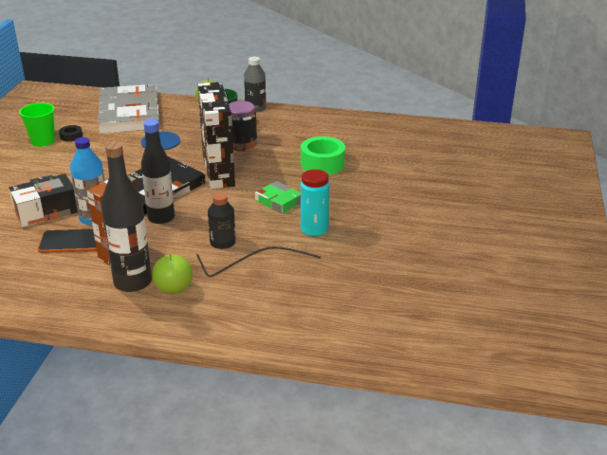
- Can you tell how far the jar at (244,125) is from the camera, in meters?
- 2.05 m
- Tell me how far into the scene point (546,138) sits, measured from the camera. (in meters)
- 2.16 m
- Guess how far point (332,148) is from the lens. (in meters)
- 2.05 m
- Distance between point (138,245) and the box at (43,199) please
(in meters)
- 0.35 m
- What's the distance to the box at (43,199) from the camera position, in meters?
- 1.80 m
